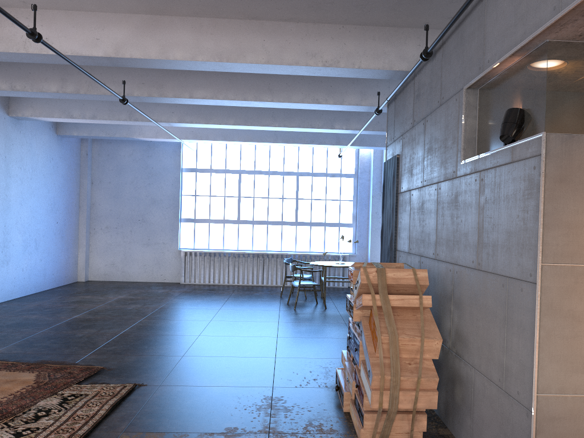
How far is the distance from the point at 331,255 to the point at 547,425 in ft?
34.3

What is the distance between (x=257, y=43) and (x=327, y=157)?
7629 mm

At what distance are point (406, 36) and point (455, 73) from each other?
204 cm

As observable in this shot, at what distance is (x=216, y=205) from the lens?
13.3m

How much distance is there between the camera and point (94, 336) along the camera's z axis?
6.87 m

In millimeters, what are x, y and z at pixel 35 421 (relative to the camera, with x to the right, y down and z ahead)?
(-2165, 1491, 3929)

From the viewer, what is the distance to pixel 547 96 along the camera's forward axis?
2.89 metres

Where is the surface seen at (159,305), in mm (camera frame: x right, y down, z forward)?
(-2887, 1428, 9500)

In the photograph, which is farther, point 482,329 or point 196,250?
point 196,250

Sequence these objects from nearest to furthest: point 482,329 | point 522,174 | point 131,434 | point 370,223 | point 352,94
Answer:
point 522,174, point 482,329, point 131,434, point 352,94, point 370,223

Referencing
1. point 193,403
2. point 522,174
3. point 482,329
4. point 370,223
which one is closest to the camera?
point 522,174

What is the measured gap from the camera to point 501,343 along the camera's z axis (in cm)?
314

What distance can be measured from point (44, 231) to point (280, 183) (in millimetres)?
5652

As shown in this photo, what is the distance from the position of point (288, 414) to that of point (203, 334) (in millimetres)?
3245

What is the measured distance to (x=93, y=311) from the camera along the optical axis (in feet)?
28.6

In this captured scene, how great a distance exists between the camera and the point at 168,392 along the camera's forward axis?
4747mm

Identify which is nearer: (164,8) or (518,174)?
(518,174)

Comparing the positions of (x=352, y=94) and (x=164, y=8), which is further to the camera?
(x=352, y=94)

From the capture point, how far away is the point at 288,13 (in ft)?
18.6

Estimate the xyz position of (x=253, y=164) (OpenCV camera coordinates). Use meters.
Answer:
(-1.59, -1.73, 13.33)

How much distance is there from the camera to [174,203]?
43.1ft

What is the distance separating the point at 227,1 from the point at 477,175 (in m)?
3.43

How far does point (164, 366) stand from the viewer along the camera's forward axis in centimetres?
556
